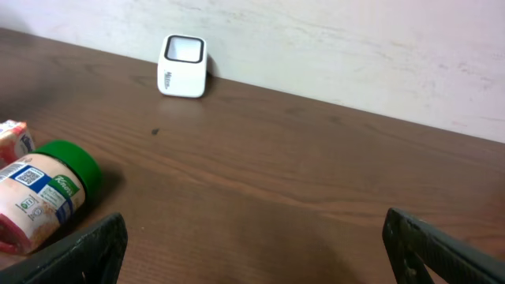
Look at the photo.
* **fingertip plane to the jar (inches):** 4.1
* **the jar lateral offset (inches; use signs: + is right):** -6.6
